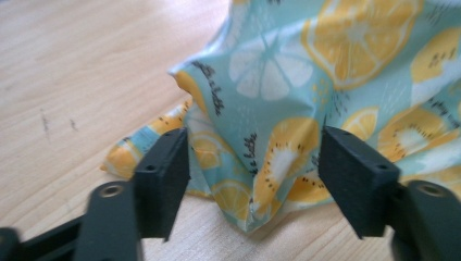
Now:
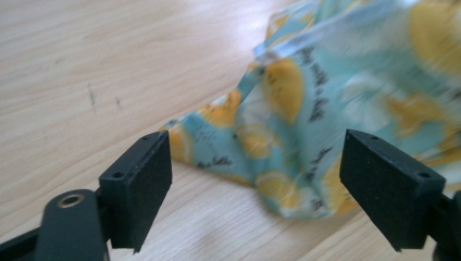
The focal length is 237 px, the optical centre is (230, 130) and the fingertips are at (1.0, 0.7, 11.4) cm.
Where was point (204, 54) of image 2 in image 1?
[163, 60]
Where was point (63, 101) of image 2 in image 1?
[14, 131]
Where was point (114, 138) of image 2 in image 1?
[69, 165]
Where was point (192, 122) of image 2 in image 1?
[144, 137]
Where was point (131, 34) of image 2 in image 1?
[86, 48]
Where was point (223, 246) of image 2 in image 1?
out of view
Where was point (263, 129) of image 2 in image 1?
[210, 136]
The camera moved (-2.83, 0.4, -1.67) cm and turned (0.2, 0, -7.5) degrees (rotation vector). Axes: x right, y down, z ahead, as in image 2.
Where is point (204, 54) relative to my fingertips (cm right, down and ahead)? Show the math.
Match in image 1: (163, 60)
Lens distortion: small
Corrected for the turn = (163, 60) rotated by (-0.2, 0, 7.5) degrees = (173, 53)
Parallax in x = 173 - 204 = -31 px
Pixels from centre = 173 - 230 = -57 px
Depth = (focal length * move right - pixels from centre * move ahead) / parallax = (237 * (-2.83) - (-57) * (-1.67)) / (-31) = (-670.71 - 95.19) / (-31) = -765.9 / (-31) = 24.7 cm
Right of the camera = (x - centre x) * depth / focal length = (204 - 230) * 24.7 / 237 = -2.7 cm
Down from the camera = (y - centre y) * depth / focal length = (54 - 130) * 24.7 / 237 = -7.9 cm
From the fingertips = (right, down, depth) - fingertips = (-2.7, -7.9, 24.7) - (1.0, 0.7, 11.4) = (-3.7, -8.6, 13.3) cm
Would closing now pinch that exact spot? no
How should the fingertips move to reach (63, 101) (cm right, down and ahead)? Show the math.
Match in image 1: (14, 131)
Lens distortion: small
Corrected for the turn = (14, 131) rotated by (-0.2, 0, 7.5) degrees = (16, 104)
Parallax in x = 16 - 63 = -47 px
Pixels from centre = 16 - 230 = -214 px
Depth = (focal length * move right - pixels from centre * move ahead) / parallax = (237 * (-2.83) - (-214) * (-1.67)) / (-47) = (-670.71 - 357.38) / (-47) = -1028.09 / (-47) = 21.9 cm
Right of the camera: about -15.6 cm
Down from the camera: about -2.7 cm
From the fingertips = (right, down, depth) - fingertips = (-15.6, -2.7, 21.9) - (1.0, 0.7, 11.4) = (-16.6, -3.4, 10.5) cm
Would closing now pinch that exact spot? no
